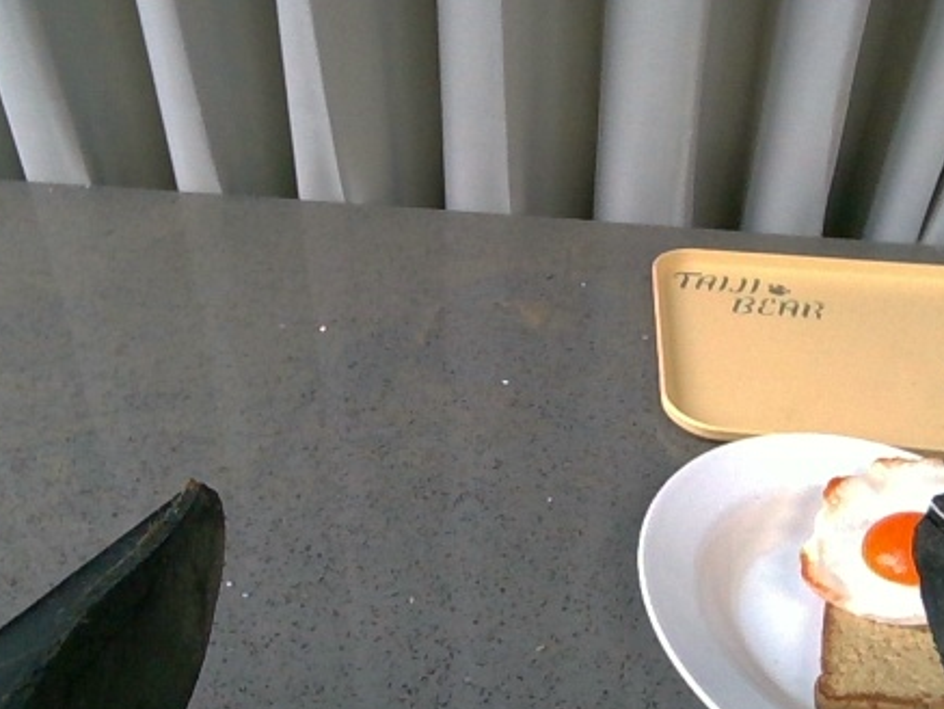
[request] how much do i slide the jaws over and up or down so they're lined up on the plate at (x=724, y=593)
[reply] Right by 9.9 cm, down by 22.5 cm
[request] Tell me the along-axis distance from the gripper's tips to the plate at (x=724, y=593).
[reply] Around 19.9 cm
